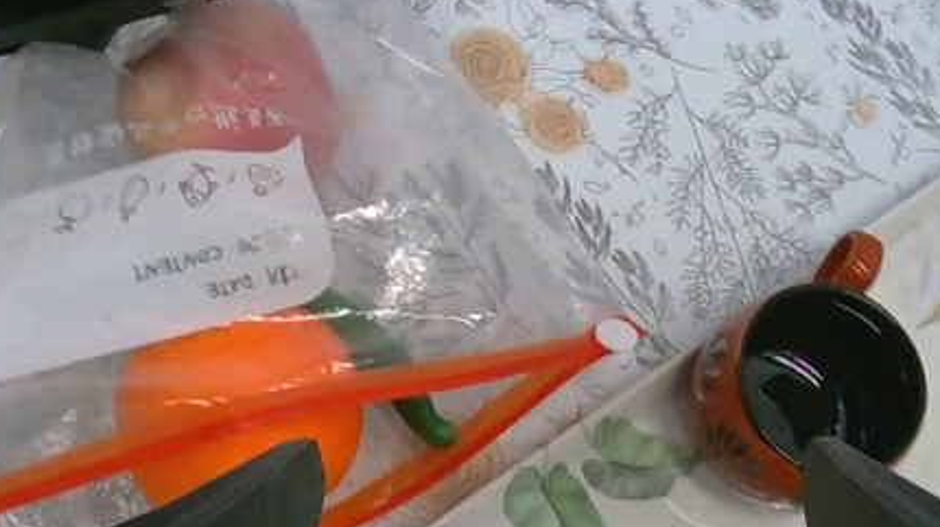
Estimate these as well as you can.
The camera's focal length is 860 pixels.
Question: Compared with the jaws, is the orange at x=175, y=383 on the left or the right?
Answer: left

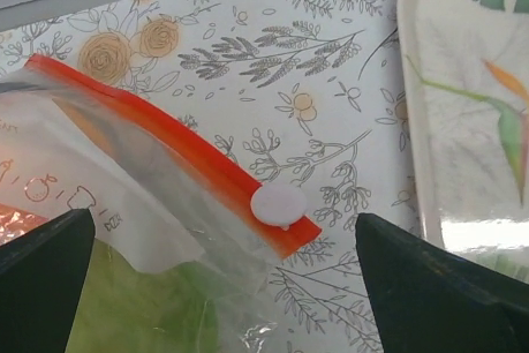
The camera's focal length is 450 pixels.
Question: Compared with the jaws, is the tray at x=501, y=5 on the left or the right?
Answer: right

